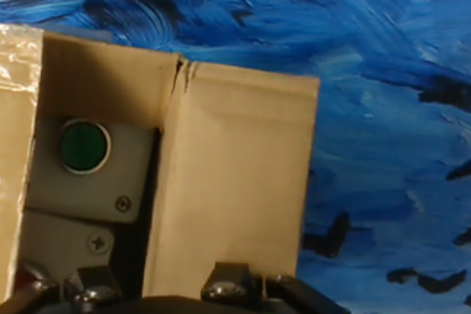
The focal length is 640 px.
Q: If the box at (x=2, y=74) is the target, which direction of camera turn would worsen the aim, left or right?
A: right
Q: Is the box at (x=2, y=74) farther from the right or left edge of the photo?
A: right
